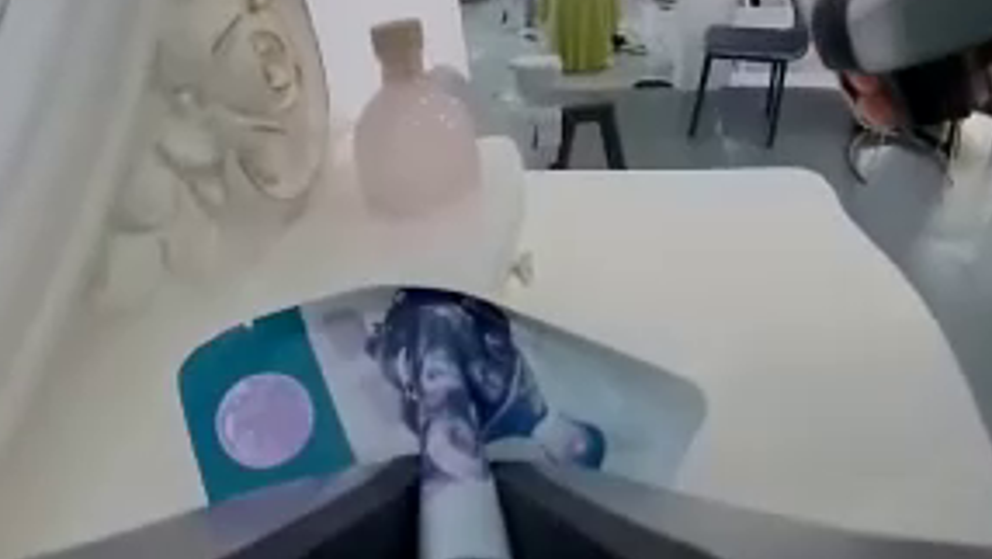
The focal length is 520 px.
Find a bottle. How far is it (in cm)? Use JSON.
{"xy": [414, 137], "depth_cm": 30.1}
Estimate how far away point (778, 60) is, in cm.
183.7
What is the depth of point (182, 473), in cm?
18.0
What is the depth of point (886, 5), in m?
0.117
